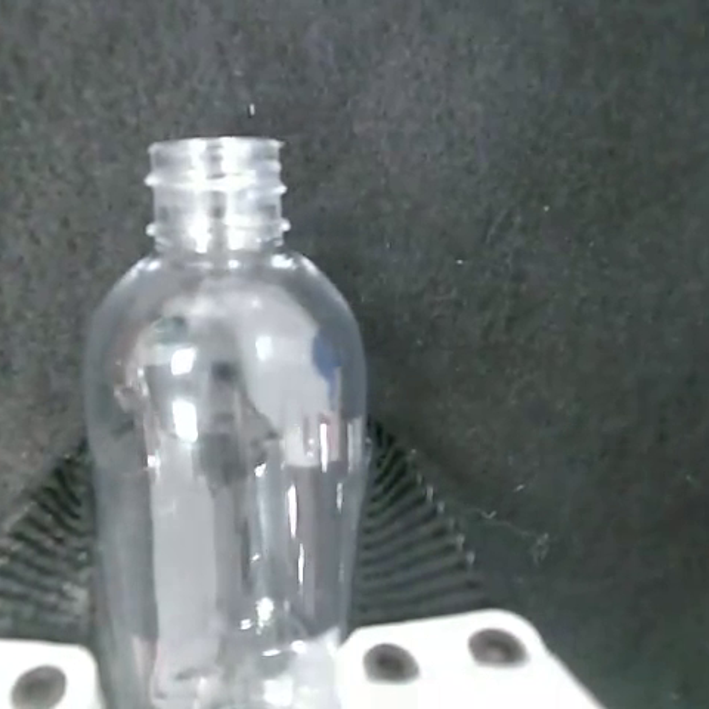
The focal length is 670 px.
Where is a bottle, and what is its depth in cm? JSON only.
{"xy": [225, 355], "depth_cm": 12.7}
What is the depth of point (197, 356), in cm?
12.7
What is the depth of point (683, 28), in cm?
11.6
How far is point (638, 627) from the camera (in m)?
0.14
